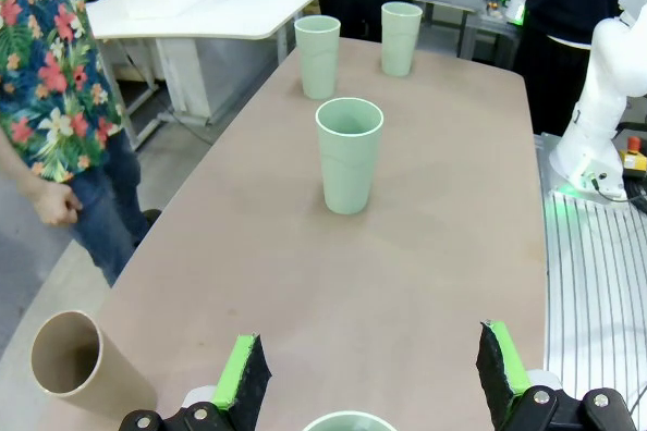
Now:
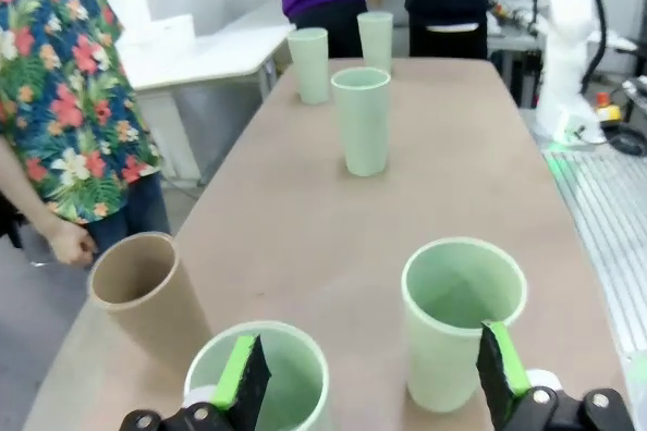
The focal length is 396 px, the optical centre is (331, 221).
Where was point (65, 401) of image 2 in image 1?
hidden
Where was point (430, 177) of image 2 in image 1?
[411, 230]
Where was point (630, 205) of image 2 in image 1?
[627, 279]
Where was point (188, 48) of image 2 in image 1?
out of view
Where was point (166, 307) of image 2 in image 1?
[91, 393]
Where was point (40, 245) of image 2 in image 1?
hidden
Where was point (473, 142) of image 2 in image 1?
[473, 187]
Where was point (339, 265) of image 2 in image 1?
[285, 324]
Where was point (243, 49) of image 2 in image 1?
[264, 4]
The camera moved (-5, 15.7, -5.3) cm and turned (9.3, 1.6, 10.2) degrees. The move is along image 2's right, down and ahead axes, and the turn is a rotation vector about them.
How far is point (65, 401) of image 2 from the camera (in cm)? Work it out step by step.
Same point in image 1: hidden, so can't triangulate
Depth ≈ 126.6 cm
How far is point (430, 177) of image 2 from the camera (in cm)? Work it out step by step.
Same point in image 1: (411, 230)
Lens distortion: small
Without the rotation = (411, 230) rotated by (-9.3, -1.6, -10.2) degrees = (407, 281)
Disparity in y = 281 − 177 = 104 px
Pixels from centre = 281 − 221 = 60 px
Depth = (focal length × move down − pixels from centre × move ahead) ÷ disparity = (396 × 15.7 − 60 × (-5.3)) ÷ 104 = (6217.2 − (-318)) ÷ 104 = 6535.2 ÷ 104 = 62.8 cm
